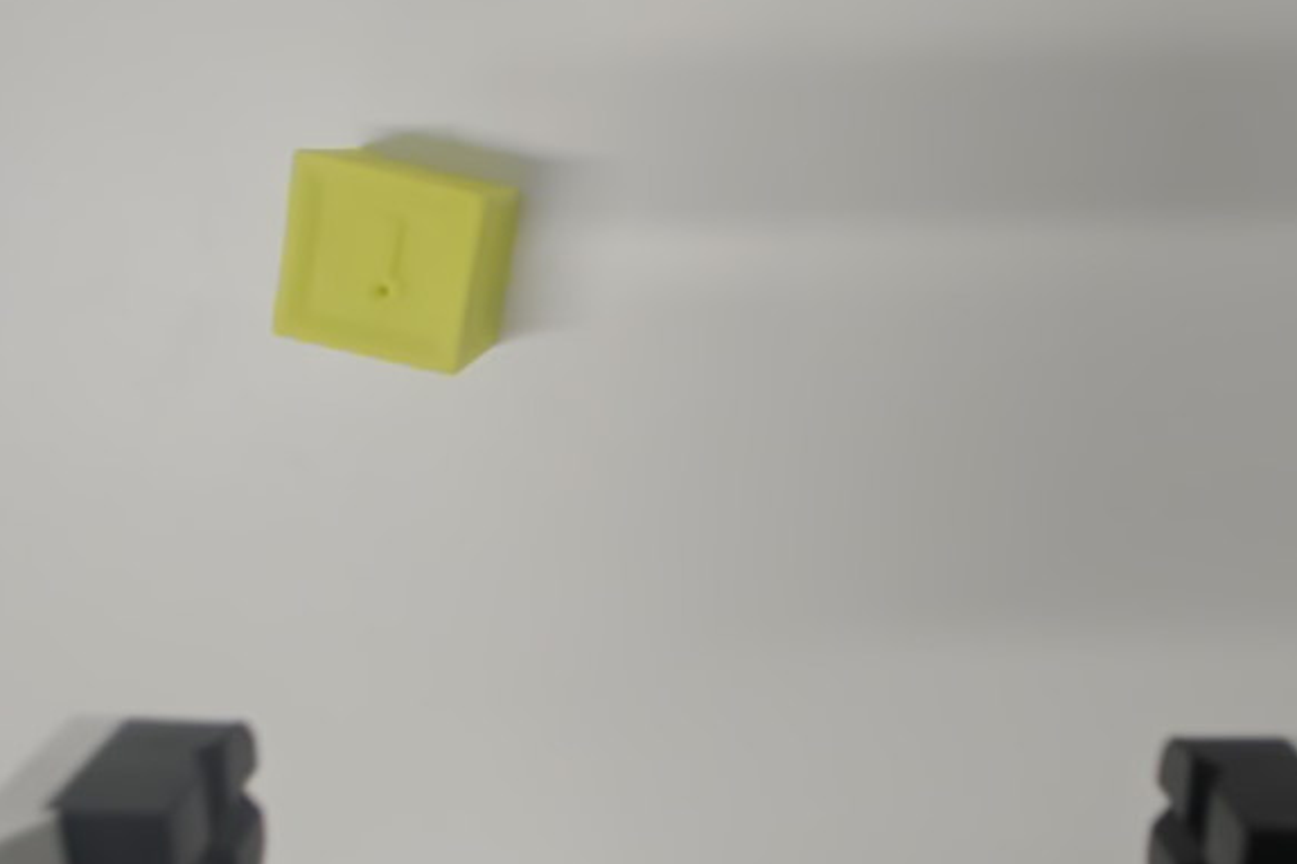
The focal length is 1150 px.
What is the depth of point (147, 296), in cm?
38.7
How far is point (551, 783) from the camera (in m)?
0.428
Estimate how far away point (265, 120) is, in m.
0.372
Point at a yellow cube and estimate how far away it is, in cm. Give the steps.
Position in the image: (395, 251)
Endpoints: (287, 242), (505, 278)
Apparent span = √((505 − 287)² + (278 − 242)²) = 221 px
Real span ≈ 6.6 cm
Distance = focal length × real span ÷ apparent span = 1150 × 6.6 ÷ 221 = 34.3 cm
